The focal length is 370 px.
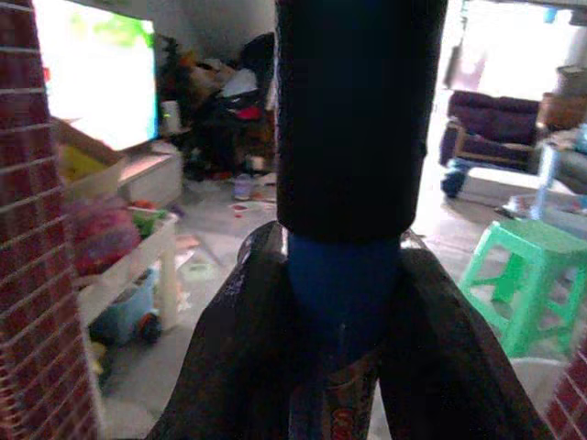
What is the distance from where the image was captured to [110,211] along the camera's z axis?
88.3 cm

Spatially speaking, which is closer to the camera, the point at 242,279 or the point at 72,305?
the point at 242,279

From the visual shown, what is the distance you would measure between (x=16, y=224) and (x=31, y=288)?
0.108 meters

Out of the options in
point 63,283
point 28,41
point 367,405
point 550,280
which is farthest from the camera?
point 550,280

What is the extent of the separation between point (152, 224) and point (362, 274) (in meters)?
1.057

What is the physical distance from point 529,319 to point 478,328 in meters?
1.332

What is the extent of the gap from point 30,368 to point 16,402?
49 millimetres

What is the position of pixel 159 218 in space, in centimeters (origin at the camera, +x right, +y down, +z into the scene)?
(-39.4, 0.9, 110.2)

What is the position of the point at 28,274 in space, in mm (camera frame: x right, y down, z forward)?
(-389, 87, 551)

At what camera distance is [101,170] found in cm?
97.6

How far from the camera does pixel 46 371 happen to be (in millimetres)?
620

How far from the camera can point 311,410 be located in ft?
0.256

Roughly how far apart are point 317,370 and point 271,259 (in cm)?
2.3

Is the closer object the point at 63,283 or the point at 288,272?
the point at 288,272

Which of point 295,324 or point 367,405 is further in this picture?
point 367,405

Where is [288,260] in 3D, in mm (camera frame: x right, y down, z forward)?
(-1, 8, 68)

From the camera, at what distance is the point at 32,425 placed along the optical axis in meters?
0.608

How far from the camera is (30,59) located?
50.1 centimetres

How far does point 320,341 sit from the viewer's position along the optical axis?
70 millimetres

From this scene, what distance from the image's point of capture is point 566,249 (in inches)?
44.85

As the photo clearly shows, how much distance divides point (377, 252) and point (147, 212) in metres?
1.163

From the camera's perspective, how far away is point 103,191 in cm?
100.2

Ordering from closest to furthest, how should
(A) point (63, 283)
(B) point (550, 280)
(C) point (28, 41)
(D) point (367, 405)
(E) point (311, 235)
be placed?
(E) point (311, 235)
(D) point (367, 405)
(C) point (28, 41)
(A) point (63, 283)
(B) point (550, 280)
